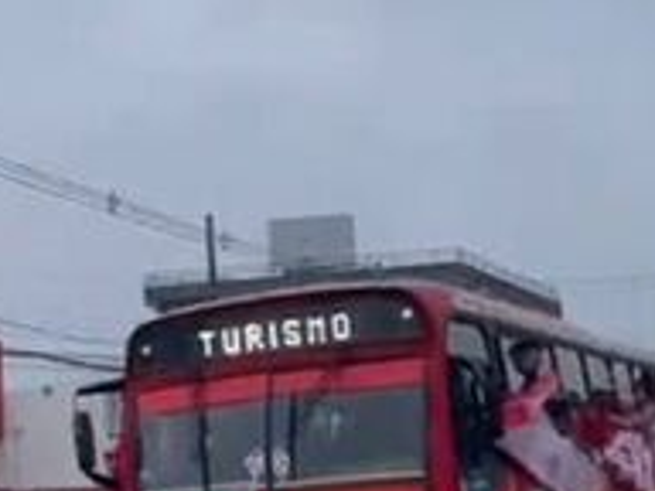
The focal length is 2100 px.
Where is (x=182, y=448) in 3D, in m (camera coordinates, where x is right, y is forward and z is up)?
(-0.93, 13.45, -1.30)

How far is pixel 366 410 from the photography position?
13.2m

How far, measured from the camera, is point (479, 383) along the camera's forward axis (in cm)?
1350

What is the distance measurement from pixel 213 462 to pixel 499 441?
185cm

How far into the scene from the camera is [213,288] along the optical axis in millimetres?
14839

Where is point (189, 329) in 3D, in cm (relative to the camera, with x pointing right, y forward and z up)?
(-89, 1356, -54)

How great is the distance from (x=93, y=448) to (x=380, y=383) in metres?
1.98

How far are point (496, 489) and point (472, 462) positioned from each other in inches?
13.8

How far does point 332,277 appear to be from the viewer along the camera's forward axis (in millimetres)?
14584

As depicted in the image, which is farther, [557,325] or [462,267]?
[557,325]

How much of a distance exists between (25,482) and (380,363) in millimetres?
34488

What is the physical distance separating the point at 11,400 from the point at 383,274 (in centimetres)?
3310

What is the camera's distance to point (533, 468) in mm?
14180

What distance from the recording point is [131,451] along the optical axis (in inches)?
539

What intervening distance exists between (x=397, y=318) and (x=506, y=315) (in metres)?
1.49

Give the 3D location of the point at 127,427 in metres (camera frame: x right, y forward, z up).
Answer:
(-1.31, 13.77, -1.20)

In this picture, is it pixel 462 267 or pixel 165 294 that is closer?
pixel 462 267

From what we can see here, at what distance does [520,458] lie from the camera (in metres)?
14.0

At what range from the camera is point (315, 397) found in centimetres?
1319

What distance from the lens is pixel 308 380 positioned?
521 inches
